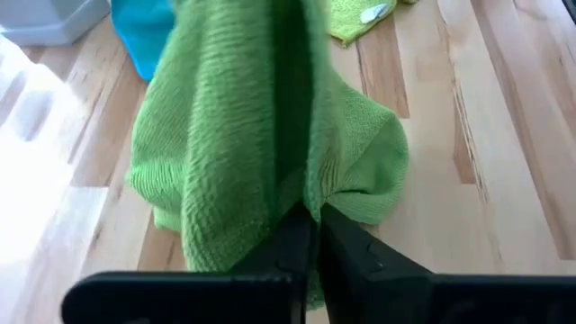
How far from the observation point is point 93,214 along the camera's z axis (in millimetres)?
243

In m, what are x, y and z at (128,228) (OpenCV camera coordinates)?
(-0.132, 0.052, 0.236)

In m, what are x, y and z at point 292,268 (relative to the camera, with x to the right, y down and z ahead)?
(0.000, 0.021, 0.060)

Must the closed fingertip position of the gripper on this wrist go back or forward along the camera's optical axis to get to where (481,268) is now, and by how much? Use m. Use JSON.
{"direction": "forward", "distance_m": 0.095}

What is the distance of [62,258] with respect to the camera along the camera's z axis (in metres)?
0.229

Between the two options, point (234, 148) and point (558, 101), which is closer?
point (234, 148)

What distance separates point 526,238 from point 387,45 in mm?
213

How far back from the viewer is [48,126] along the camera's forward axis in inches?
11.30

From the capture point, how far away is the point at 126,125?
281mm

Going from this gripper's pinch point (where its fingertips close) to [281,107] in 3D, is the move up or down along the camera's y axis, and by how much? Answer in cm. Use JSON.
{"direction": "up", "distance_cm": 4.1}

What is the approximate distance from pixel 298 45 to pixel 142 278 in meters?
0.095

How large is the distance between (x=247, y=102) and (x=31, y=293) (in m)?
0.247

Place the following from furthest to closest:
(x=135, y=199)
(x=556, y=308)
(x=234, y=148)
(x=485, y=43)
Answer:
(x=485, y=43)
(x=135, y=199)
(x=234, y=148)
(x=556, y=308)

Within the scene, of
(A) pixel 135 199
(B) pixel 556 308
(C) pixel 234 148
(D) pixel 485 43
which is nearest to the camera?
(B) pixel 556 308

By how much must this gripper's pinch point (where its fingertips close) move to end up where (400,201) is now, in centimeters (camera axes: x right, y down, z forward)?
(7.7, 1.0, 12.1)

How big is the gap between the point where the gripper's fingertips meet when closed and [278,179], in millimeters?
20

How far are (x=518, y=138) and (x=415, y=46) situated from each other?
0.131 m

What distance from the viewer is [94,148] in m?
0.273

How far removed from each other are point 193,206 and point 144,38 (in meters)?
0.300

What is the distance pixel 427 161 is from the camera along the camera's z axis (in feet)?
0.797

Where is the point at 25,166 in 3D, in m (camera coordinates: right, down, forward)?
(-0.246, 0.001, 0.268)

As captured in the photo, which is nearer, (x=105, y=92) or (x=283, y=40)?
(x=283, y=40)

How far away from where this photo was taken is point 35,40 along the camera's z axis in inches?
13.01

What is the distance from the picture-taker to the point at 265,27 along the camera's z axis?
3.88 inches

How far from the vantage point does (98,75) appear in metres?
0.314

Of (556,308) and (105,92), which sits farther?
(105,92)
